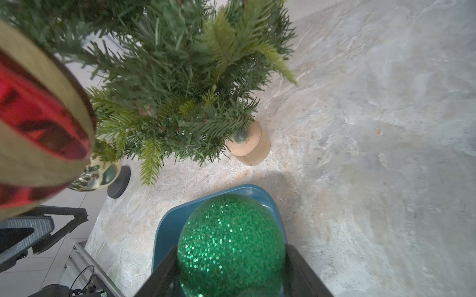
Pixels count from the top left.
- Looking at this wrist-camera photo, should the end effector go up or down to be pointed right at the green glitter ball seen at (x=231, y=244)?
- Up.
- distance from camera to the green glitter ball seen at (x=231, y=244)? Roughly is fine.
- 79 mm.
